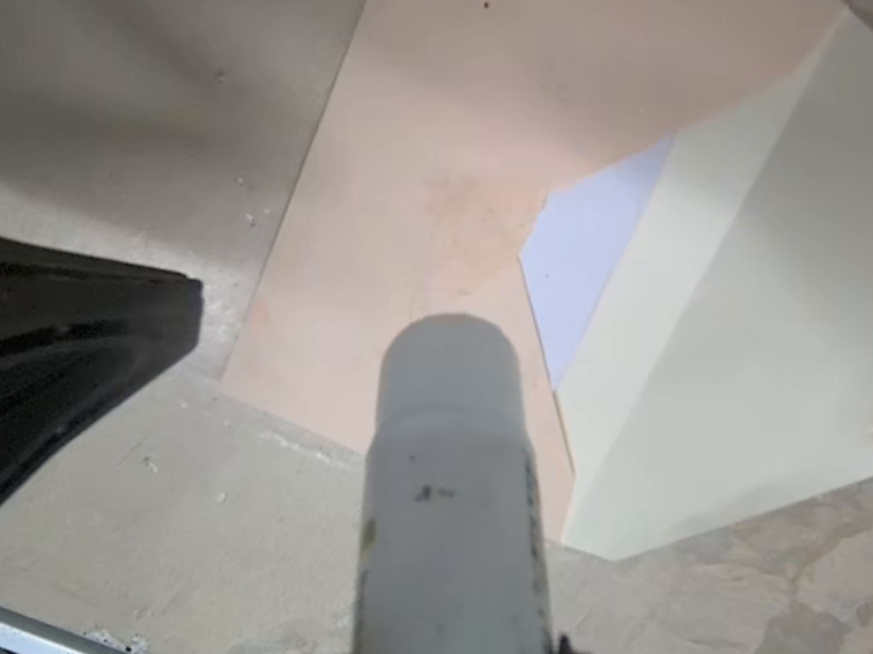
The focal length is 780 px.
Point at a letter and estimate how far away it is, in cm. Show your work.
Pixel: (592, 239)
Edges: (534, 226), (617, 266)
Apparent span = √((617 - 534)² + (266 - 226)²) = 92 px
Actual span ≈ 2.5 cm
Distance = focal length × actual span / apparent span = 780 × 2.5 / 92 = 21.2 cm
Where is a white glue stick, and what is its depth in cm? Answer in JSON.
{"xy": [453, 545], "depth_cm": 9.1}
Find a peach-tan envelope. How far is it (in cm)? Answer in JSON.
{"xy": [496, 126], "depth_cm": 20.8}
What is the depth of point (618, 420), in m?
0.228
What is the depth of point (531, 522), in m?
0.099
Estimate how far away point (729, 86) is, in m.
0.204
